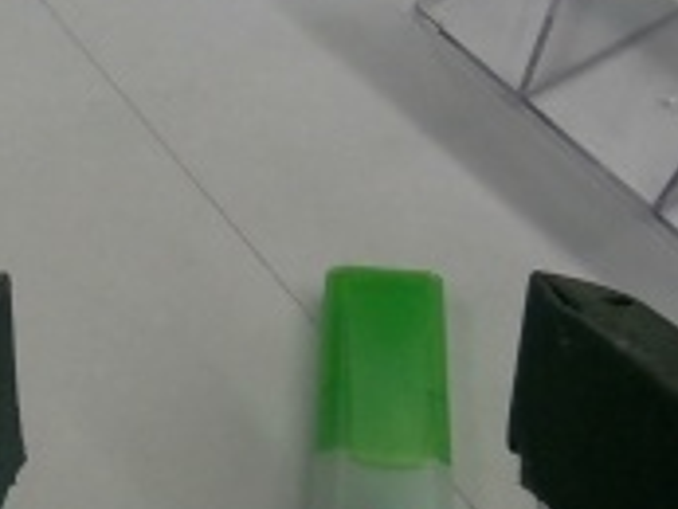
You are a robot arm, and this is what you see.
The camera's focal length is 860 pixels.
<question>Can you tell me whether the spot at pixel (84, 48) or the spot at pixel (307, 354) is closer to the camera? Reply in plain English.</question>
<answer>The spot at pixel (307, 354) is nearer the lens.</answer>
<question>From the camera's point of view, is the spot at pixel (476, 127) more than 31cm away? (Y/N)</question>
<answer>N</answer>
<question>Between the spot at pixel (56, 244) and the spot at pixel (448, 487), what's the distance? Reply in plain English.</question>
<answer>Best guess: 9.8cm.</answer>
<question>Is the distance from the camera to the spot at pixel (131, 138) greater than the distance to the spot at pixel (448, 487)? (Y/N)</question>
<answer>Y</answer>
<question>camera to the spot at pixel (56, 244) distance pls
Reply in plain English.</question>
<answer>It's about 18.4cm away.</answer>
